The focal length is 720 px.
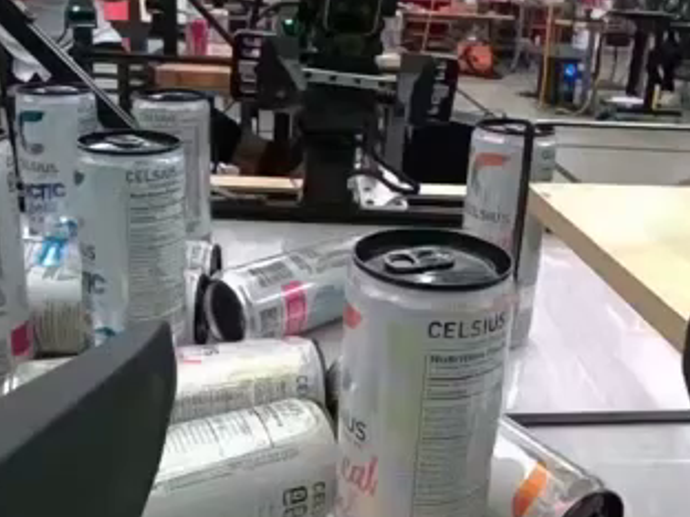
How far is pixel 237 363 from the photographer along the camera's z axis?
0.370 meters

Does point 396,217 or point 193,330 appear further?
point 396,217

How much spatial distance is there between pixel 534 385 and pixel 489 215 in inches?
4.94

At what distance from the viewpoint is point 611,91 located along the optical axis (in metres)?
4.803

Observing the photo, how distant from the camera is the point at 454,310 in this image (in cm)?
22.4

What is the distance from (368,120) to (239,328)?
1.059 ft

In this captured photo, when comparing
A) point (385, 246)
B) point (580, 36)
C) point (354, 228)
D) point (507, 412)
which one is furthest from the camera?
point (580, 36)

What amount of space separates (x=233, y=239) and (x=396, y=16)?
266mm

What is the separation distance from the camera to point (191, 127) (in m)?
0.530

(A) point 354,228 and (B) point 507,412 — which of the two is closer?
(B) point 507,412

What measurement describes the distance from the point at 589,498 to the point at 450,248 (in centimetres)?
12.2

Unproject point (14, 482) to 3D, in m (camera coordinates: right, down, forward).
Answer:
(-0.031, 0.021, 0.069)

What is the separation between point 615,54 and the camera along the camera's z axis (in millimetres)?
4715

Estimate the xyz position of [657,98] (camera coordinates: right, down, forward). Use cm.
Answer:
(210.5, -108.0, 473.9)

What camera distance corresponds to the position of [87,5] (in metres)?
2.244

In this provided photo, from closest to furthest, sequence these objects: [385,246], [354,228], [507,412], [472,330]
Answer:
1. [472,330]
2. [385,246]
3. [507,412]
4. [354,228]

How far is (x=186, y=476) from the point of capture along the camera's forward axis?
29.3cm

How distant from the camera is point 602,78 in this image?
4.769m

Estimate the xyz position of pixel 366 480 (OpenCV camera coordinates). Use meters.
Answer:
(0.007, 0.076, 0.248)

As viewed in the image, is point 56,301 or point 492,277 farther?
point 56,301

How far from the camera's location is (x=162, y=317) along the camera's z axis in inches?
15.78

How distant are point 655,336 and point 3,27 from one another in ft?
2.296

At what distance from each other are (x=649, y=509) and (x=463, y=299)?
8.29 inches
